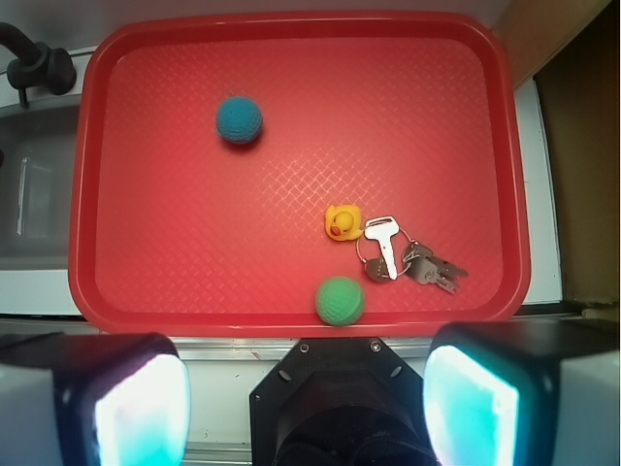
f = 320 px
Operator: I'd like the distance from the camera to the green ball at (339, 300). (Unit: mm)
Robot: 259
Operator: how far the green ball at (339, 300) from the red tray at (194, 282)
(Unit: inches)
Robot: 5.2
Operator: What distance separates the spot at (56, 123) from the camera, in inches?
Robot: 12.4
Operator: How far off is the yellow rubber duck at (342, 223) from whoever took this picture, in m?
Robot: 0.268
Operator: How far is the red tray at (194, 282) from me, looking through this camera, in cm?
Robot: 29.4
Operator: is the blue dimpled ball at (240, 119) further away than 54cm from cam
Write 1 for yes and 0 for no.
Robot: 0
